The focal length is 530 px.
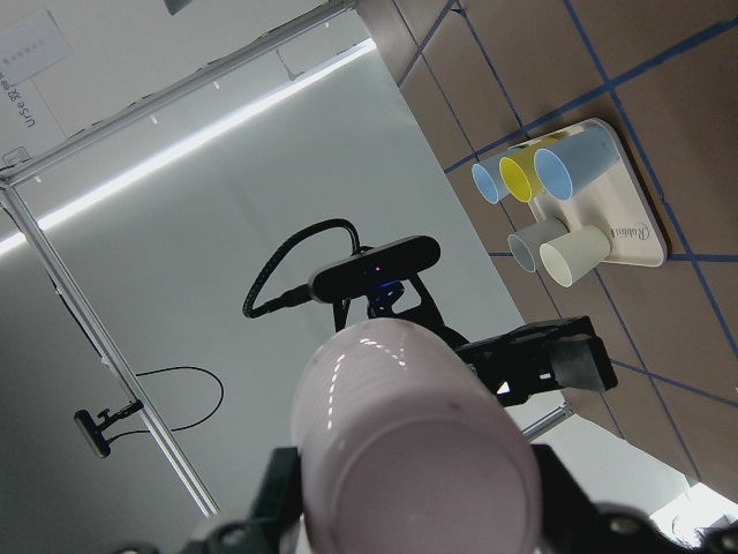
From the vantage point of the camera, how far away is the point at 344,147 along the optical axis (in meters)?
2.240

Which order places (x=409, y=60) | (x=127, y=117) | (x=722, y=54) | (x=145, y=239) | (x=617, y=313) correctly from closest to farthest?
(x=722, y=54), (x=617, y=313), (x=409, y=60), (x=127, y=117), (x=145, y=239)

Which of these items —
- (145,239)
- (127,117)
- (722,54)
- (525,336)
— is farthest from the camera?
(145,239)

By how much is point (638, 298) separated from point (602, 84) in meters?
0.358

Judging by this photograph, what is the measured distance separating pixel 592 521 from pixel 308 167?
7.211ft

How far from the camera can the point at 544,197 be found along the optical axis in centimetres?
93.1

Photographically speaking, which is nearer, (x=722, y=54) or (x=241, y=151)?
(x=722, y=54)

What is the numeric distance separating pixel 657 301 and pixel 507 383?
608 mm

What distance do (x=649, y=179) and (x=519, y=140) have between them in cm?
28.6

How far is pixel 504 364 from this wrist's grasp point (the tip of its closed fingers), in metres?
0.123

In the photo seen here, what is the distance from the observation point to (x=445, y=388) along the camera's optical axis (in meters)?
0.122

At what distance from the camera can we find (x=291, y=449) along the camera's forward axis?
15.0 cm

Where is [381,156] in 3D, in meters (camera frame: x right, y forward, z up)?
(0.022, 2.265, 0.498)

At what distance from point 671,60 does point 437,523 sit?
0.573 m

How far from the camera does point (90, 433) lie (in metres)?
1.170

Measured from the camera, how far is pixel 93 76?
212.8cm

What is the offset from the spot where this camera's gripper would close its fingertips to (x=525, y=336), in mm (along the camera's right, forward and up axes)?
(67, 120, 27)

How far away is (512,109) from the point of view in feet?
2.872

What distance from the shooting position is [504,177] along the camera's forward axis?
32.79 inches

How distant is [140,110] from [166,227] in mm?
1005

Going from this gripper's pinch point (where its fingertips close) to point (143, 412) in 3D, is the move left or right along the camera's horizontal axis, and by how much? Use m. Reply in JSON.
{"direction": "left", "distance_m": 0.563}

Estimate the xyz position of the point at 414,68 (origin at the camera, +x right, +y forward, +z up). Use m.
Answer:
(0.084, 1.162, 0.447)

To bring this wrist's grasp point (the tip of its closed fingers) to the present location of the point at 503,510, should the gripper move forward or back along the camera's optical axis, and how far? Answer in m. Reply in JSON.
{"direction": "back", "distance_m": 0.040}

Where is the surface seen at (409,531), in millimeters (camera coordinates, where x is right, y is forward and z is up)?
(8, 118, -57)

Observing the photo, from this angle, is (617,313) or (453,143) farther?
(453,143)

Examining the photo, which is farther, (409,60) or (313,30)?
(313,30)

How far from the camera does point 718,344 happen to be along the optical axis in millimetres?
714
